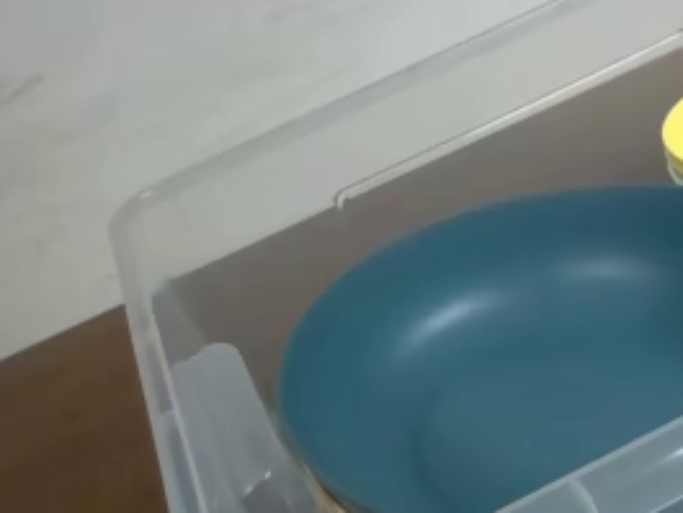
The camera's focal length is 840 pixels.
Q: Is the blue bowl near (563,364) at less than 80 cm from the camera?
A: Yes.
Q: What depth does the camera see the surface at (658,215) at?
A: 35.5 cm.
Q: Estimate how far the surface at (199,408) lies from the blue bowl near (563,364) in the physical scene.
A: 16.0 cm.
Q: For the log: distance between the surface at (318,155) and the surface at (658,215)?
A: 15.1 cm.
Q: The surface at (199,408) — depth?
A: 26.1 cm.
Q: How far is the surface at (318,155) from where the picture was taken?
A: 39.4 cm.
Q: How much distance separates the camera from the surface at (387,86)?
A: 39.4 cm.
